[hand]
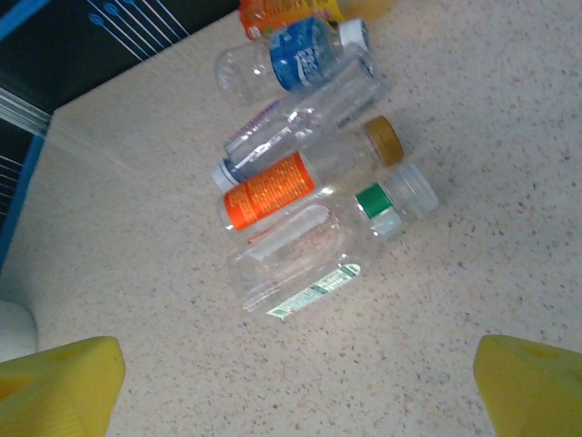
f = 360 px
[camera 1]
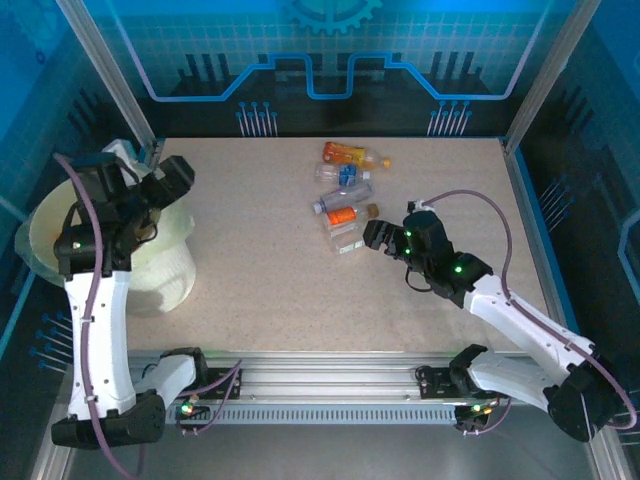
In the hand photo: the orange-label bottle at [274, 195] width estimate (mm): 35
